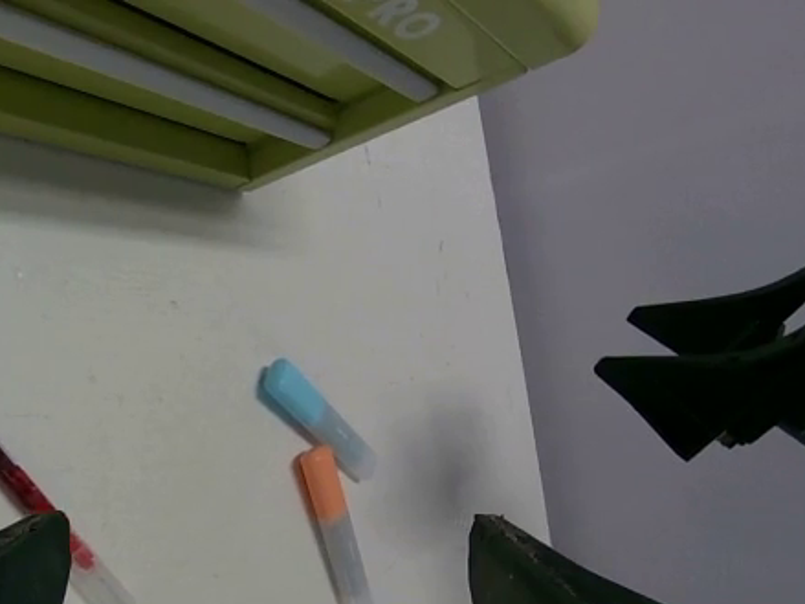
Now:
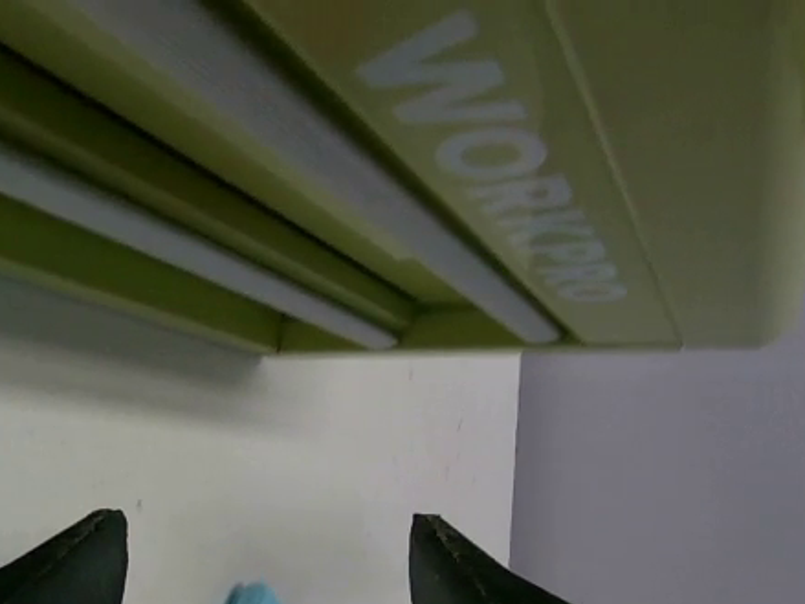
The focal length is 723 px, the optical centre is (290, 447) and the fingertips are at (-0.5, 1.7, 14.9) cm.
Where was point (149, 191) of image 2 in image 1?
[92, 23]
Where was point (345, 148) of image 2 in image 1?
out of view
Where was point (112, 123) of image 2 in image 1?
out of view
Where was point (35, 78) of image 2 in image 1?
out of view
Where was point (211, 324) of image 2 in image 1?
[191, 161]
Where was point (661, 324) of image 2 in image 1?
[492, 47]
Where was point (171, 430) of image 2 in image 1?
[185, 250]
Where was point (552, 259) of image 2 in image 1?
[372, 4]
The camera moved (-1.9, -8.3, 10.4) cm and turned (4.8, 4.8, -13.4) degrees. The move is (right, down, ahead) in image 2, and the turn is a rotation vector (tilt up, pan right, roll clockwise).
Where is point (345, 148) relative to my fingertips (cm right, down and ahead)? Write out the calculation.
Same point in image 1: out of view, so can't triangulate
Estimated depth ~ 11.8 cm
Right of the camera = (x - centre x) * depth / focal length = (345 - 290) * 11.8 / 723 = 0.9 cm
Down from the camera = (y - centre y) * depth / focal length = (148 - 447) * 11.8 / 723 = -4.9 cm
Offset = (right, down, depth) - fingertips = (0.9, -4.9, 11.8) - (-0.5, 1.7, 14.9) = (1.4, -6.6, -3.1) cm
Between the fingers? no
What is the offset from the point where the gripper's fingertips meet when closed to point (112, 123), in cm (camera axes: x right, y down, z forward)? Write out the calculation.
Same point in image 1: out of view, so can't triangulate
Estimated depth ~ 14.9 cm
Right of the camera = (x - centre x) * depth / focal length = (112 - 290) * 14.9 / 723 = -3.7 cm
Down from the camera = (y - centre y) * depth / focal length = (123 - 447) * 14.9 / 723 = -6.7 cm
Offset = (right, down, depth) - fingertips = (-3.7, -6.7, 14.9) - (-0.5, 1.7, 14.9) = (-3.2, -8.4, 0.0) cm
Between the fingers? no
